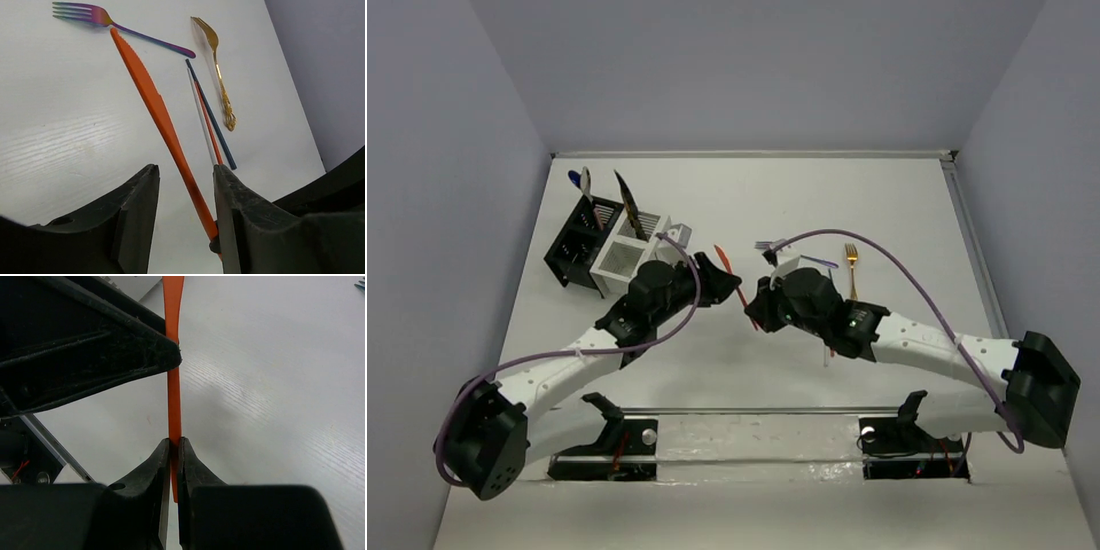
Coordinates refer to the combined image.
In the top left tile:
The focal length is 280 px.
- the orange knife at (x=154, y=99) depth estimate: 13 centimeters
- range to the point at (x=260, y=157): 49 centimeters
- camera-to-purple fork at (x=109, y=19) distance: 33 centimeters
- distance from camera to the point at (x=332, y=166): 71 centimeters
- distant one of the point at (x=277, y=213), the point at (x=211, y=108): The point at (x=211, y=108)
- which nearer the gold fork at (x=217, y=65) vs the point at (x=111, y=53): The point at (x=111, y=53)
